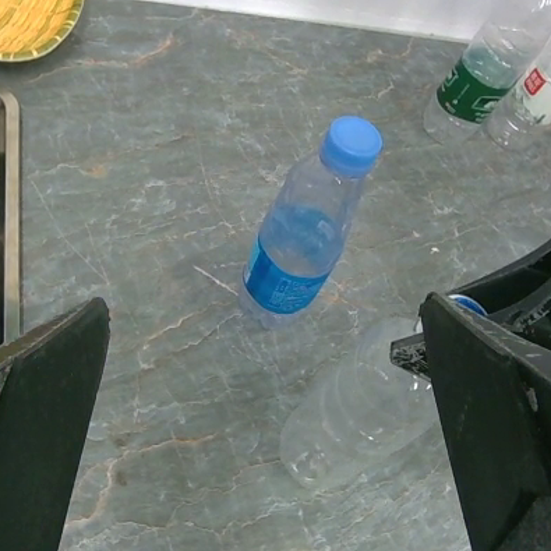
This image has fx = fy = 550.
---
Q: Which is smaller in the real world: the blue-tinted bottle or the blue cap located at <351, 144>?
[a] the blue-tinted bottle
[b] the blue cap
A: b
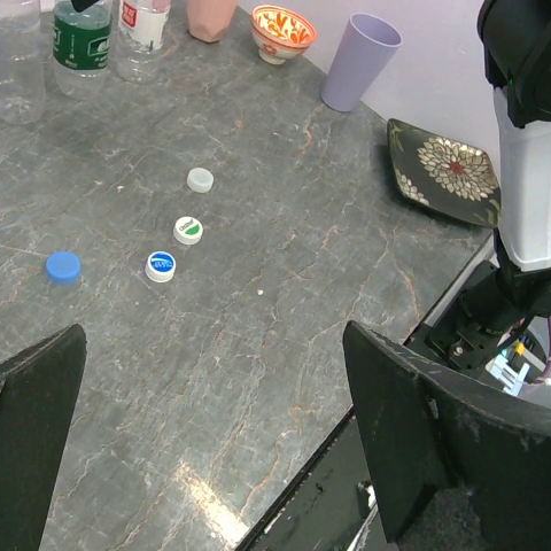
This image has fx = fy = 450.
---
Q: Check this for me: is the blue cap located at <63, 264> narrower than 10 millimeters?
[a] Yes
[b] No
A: b
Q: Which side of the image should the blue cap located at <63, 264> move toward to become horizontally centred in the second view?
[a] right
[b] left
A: a
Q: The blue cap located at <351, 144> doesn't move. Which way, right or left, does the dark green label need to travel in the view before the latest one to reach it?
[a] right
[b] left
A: b
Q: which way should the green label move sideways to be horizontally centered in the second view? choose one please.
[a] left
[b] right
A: b
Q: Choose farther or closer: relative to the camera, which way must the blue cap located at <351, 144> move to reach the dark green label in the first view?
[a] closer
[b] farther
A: b
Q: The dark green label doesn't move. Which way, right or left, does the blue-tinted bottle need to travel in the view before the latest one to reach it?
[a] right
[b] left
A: a
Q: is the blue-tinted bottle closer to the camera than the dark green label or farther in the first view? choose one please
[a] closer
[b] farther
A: a
